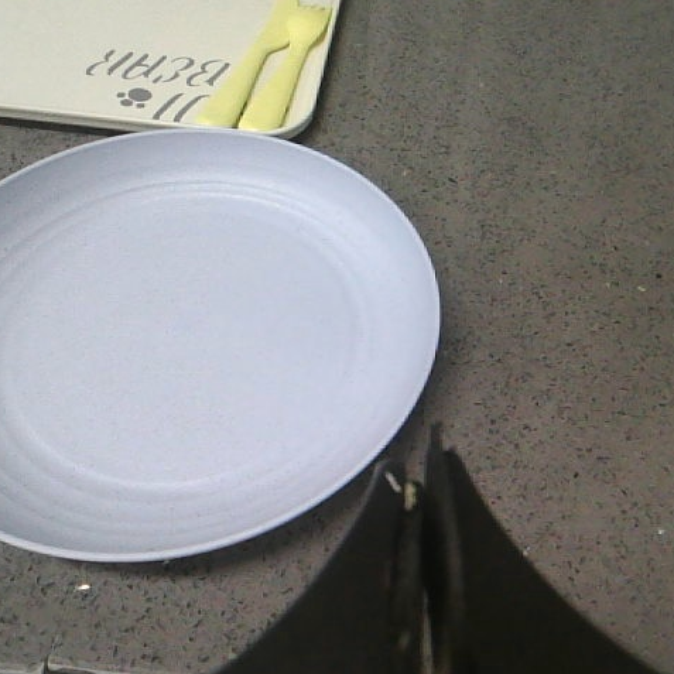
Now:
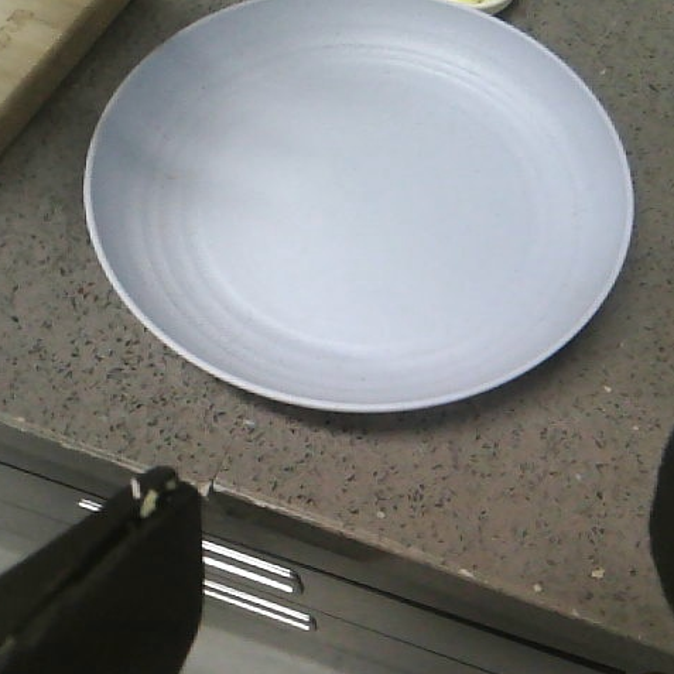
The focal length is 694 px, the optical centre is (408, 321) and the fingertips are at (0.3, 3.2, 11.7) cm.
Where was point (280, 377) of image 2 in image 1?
[108, 535]
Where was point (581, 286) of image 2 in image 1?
[404, 378]
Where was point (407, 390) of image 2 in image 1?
[246, 518]
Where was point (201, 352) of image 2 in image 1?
[14, 525]
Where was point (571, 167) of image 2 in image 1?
[383, 266]
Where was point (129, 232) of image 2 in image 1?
out of view
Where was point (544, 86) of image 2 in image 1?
[346, 197]
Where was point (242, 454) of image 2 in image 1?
[76, 624]
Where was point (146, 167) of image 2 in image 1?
out of view
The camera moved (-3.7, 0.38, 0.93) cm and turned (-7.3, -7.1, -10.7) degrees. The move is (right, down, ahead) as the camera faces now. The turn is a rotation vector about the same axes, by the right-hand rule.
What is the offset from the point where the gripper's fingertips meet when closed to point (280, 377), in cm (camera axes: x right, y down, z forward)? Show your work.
Same point in image 1: (108, 535)
Lens distortion: small
Corrected for the turn = (108, 535) rotated by (7.3, 7.1, 10.7) degrees = (187, 387)
Parallax in x = 187 - 280 = -93 px
Pixels from centre = 187 - 408 = -221 px
Depth = (focal length * move right - pixels from centre * move ahead) / parallax = (694 * (-3.7) - (-221) * 0.93) / (-93) = (-2567.8 - (-205.53)) / (-93) = -2362.27 / (-93) = 25.4 cm
Right of the camera = (x - centre x) * depth / focal length = (280 - 408) * 25.4 / 694 = -4.7 cm
Down from the camera = (y - centre y) * depth / focal length = (377 - 321) * 25.4 / 694 = 2.0 cm
Offset = (right, down, depth) - fingertips = (-4.7, 2.0, 25.4) - (0.3, 3.2, 11.7) = (-5.0, -1.2, 13.7) cm
Between the fingers? no
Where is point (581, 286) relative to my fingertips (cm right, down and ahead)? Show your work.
Same point in image 1: (404, 378)
Lens distortion: small
Corrected for the turn = (404, 378) rotated by (7.3, 7.1, 10.7) degrees = (488, 296)
Parallax in x = 488 - 581 = -93 px
Pixels from centre = 488 - 408 = 80 px
Depth = (focal length * move right - pixels from centre * move ahead) / parallax = (694 * (-3.7) - 80 * 0.93) / (-93) = (-2567.8 - 74.4) / (-93) = -2642.2 / (-93) = 28.4 cm
Right of the camera = (x - centre x) * depth / focal length = (581 - 408) * 28.4 / 694 = 7.1 cm
Down from the camera = (y - centre y) * depth / focal length = (286 - 321) * 28.4 / 694 = -1.4 cm
Offset = (right, down, depth) - fingertips = (7.1, -1.4, 28.4) - (0.3, 3.2, 11.7) = (6.8, -4.6, 16.7) cm
Between the fingers? no
